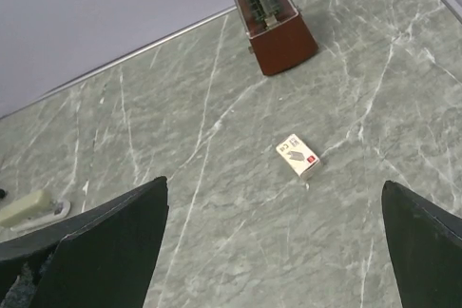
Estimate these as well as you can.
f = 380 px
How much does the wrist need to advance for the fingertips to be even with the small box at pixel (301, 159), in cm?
18.7 cm.
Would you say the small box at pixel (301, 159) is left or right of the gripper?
Right.
